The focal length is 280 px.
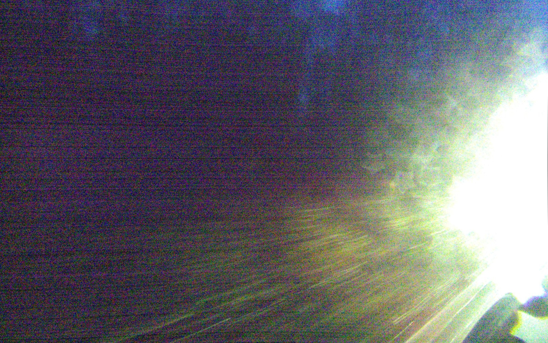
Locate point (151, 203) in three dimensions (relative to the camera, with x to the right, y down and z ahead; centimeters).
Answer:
(-143, 41, 342)

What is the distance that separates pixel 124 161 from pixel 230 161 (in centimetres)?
181

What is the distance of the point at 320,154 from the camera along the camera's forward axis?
8.40 m

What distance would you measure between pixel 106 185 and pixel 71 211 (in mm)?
560

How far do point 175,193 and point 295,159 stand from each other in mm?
3708

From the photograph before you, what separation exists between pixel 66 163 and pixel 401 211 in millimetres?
5905

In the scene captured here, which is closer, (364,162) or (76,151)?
(76,151)

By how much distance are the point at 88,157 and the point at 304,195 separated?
3378mm

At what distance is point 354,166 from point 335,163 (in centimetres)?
51

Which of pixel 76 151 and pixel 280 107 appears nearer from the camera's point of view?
pixel 76 151

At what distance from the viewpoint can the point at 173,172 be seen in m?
4.21

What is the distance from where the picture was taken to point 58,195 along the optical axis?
10.1 ft

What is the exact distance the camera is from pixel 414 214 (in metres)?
6.09

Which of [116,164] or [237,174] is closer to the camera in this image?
[116,164]

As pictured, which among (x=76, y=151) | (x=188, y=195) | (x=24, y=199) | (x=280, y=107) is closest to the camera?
(x=24, y=199)

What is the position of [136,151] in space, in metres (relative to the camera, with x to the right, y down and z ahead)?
(-2.35, -0.28, 4.99)

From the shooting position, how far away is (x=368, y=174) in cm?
714

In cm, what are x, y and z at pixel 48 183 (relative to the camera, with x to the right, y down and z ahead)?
(-248, 16, 316)

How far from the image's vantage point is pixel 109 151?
4607 millimetres

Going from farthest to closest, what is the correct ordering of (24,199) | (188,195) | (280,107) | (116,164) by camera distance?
(280,107) → (116,164) → (188,195) → (24,199)

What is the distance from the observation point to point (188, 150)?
5722 millimetres

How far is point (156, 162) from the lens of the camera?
436 centimetres

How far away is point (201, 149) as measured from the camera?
5.92 metres
